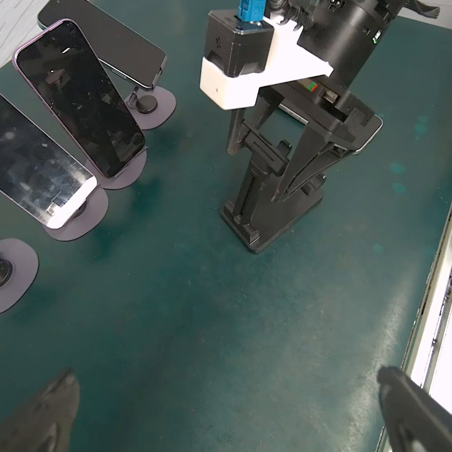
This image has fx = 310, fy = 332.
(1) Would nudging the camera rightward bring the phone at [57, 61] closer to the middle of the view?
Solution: no
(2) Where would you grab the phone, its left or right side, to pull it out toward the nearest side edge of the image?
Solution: left
